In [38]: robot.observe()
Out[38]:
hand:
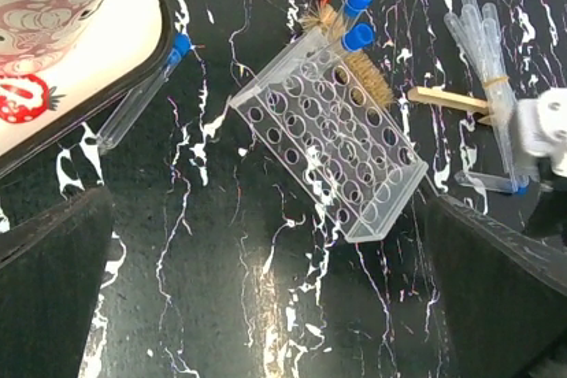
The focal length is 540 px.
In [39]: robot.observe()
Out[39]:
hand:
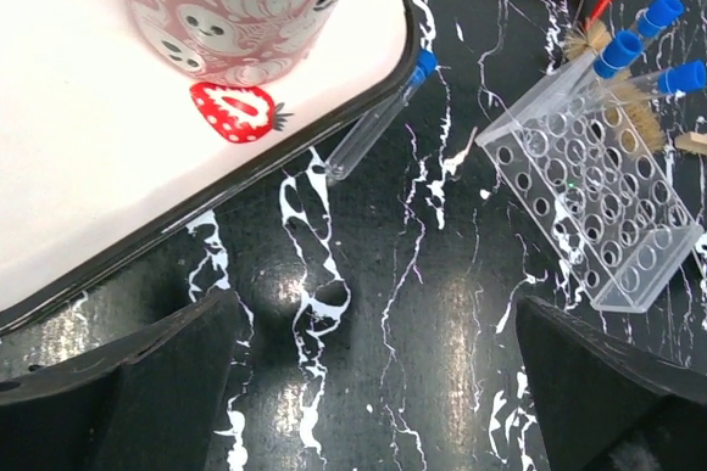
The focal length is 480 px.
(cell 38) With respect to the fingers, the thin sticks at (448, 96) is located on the right.
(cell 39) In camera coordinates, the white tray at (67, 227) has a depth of 18 cm.
